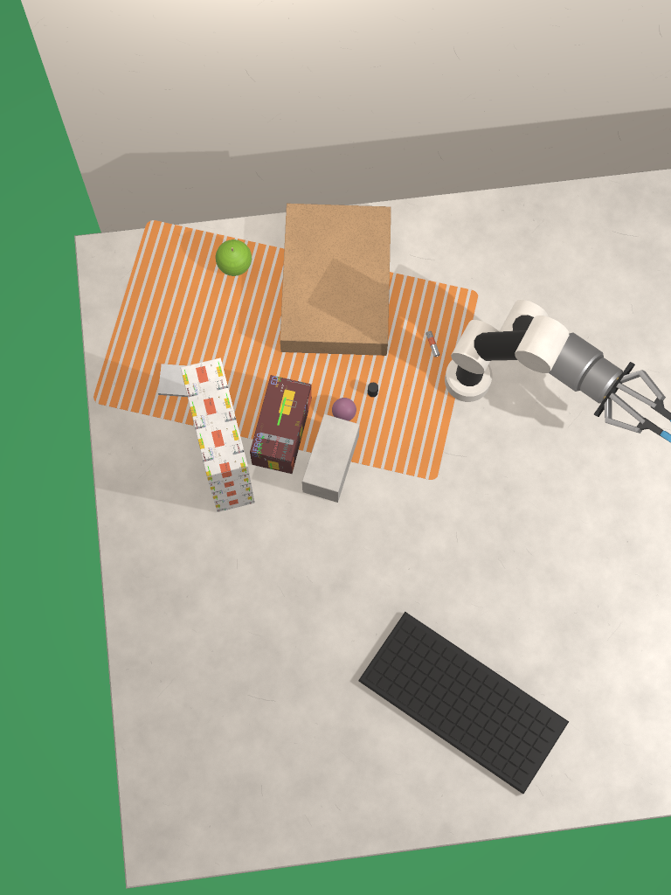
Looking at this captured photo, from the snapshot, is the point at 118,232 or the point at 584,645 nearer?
the point at 584,645

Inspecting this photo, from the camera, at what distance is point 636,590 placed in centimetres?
222.9

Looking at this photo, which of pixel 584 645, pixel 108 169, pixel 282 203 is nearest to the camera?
pixel 584 645

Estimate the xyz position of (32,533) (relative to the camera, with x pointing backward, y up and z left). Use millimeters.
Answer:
(-3108, -190, 668)

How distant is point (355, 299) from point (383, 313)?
2.05 inches

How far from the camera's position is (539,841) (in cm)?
291.7

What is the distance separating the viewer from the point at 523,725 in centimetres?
215.1

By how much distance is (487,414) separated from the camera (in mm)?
2315

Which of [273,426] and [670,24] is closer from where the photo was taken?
[273,426]

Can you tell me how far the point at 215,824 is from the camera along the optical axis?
211.8 centimetres

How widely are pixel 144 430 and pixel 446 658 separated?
613 millimetres

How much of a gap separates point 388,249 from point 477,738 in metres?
0.808

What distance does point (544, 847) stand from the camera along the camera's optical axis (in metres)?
2.914

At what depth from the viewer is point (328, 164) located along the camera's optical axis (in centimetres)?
279.8

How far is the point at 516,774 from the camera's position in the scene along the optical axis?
212.6 centimetres

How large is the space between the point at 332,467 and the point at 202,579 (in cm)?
27.2

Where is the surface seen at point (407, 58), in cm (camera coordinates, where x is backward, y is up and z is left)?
(-247.1, 68.2, -12.6)
